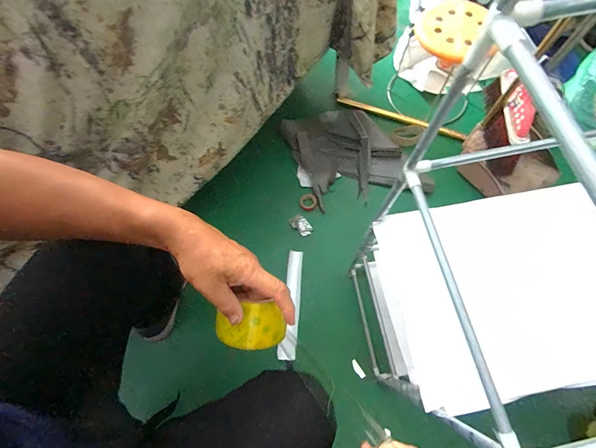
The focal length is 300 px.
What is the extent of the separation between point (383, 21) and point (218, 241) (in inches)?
32.40

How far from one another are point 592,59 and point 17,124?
1.439 metres

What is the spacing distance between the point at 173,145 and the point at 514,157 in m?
0.853

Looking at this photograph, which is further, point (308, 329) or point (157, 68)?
point (308, 329)

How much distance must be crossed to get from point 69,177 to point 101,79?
267 millimetres

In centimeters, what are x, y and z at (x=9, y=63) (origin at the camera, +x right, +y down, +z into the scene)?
(-37.2, -20.7, 39.4)

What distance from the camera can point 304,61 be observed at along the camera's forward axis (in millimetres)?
783

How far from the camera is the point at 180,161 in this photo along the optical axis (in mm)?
714

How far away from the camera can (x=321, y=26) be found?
0.721 m

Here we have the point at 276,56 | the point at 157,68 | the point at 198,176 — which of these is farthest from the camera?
the point at 198,176

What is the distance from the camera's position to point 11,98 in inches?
16.63

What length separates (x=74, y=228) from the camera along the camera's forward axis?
305 mm

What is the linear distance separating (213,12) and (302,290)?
0.655 metres

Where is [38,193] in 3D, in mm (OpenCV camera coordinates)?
(-242, -28, 284)

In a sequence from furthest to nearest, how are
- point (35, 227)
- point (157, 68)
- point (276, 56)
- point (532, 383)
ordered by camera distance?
point (276, 56) > point (157, 68) > point (532, 383) > point (35, 227)

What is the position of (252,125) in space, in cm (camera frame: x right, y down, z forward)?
(-11.6, -24.9, 77.0)

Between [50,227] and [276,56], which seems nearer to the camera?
[50,227]

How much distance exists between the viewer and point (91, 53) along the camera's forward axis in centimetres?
44.3

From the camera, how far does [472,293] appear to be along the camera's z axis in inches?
18.44

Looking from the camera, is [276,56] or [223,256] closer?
[223,256]

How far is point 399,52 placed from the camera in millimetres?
1041

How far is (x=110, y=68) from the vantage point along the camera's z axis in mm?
479

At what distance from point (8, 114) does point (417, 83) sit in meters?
1.103
